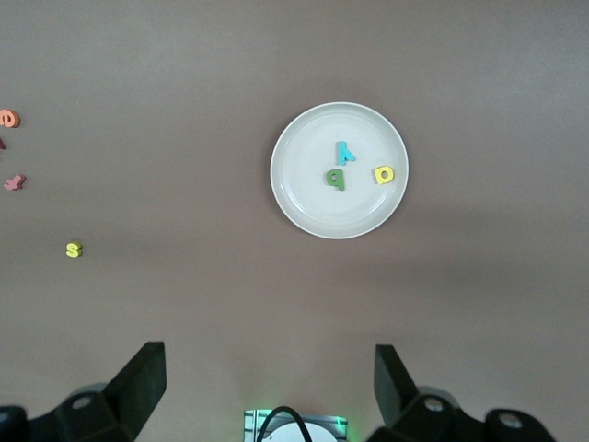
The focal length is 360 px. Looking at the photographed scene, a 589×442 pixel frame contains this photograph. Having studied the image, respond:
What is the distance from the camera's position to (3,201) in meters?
0.573

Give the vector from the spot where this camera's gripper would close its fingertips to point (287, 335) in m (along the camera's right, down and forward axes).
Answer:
(-0.005, 0.139, 0.460)

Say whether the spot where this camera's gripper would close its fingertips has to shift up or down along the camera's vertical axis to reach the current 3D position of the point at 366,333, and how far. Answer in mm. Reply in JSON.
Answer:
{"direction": "down", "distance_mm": 133}

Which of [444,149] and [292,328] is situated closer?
[444,149]

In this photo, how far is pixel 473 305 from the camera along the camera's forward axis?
59.0cm

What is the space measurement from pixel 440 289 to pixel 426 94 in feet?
1.012

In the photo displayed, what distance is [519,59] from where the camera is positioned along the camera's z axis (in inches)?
19.00

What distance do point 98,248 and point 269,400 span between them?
1.350ft

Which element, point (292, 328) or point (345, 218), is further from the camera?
point (292, 328)

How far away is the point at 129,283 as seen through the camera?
1.995 feet

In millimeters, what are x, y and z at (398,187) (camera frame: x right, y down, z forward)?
(150, -51, 522)

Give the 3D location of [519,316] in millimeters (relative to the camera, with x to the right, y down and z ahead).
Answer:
(374, 158, 593)

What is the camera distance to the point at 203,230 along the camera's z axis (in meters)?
0.574

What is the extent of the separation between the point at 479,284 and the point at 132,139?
0.595 m

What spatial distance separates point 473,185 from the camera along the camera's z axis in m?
0.534

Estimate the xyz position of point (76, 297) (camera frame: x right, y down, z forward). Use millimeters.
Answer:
(-387, 133, 621)

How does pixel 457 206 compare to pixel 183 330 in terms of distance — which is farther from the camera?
pixel 183 330

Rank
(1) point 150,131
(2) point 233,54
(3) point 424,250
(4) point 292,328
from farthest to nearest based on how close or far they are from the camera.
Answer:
1. (4) point 292,328
2. (3) point 424,250
3. (1) point 150,131
4. (2) point 233,54

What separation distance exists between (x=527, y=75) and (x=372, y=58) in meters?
0.217

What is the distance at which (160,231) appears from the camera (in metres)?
0.578

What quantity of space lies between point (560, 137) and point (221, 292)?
0.571 m

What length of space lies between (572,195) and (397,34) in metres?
0.357

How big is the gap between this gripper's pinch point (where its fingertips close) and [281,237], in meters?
0.409

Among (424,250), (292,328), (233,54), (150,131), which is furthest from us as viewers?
(292,328)

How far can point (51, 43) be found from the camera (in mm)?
501

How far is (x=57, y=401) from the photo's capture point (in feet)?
2.257

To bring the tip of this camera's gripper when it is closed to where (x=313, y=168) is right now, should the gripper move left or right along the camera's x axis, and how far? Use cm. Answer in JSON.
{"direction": "right", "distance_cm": 3.5}
